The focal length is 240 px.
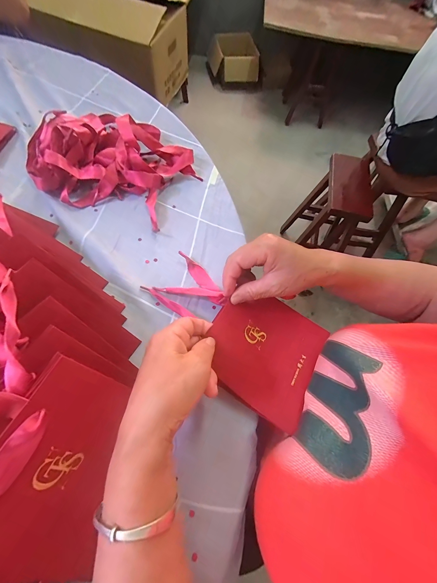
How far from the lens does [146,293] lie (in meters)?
0.32

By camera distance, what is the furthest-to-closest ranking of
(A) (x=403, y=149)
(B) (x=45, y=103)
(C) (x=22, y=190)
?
1. (A) (x=403, y=149)
2. (B) (x=45, y=103)
3. (C) (x=22, y=190)

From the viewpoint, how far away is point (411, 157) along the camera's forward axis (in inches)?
33.95

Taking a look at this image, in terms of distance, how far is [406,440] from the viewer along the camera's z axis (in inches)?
6.37

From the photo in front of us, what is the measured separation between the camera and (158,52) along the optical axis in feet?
3.12

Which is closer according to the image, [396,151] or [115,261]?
[115,261]

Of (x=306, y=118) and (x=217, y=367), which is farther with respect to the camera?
(x=306, y=118)

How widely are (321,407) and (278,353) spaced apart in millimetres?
75

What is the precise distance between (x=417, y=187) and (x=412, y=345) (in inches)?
38.87

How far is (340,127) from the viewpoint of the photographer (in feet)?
6.71

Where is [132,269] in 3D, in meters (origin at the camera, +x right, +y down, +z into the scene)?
(-0.117, -0.031, 0.330)

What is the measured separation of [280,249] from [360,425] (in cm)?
17.2

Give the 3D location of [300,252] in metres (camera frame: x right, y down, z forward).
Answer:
(0.090, -0.042, 0.265)

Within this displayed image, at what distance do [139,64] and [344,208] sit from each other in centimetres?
100.7

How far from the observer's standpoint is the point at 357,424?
19.8 centimetres

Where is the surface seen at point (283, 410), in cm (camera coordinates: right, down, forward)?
(6.9, 12.7, 25.7)

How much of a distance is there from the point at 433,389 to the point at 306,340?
5.44 inches

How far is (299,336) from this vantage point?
307 mm

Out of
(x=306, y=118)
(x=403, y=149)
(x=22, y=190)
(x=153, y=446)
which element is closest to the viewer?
(x=153, y=446)

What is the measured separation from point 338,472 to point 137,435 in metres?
0.15

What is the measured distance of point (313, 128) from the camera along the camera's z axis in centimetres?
205.6

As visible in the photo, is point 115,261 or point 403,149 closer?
point 115,261

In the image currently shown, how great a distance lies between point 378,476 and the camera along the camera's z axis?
6.42 inches
